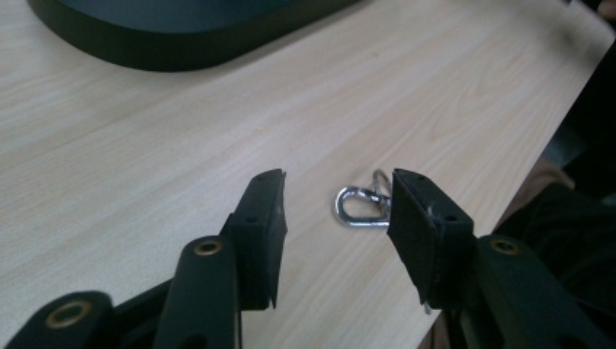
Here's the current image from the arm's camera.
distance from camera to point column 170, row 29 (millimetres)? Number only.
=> 164
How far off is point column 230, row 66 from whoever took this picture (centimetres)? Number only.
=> 20.4
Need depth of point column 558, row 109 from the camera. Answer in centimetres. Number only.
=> 30.3
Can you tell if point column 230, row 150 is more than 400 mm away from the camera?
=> no
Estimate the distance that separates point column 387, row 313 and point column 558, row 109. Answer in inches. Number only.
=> 11.0
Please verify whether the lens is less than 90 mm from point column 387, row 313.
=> no
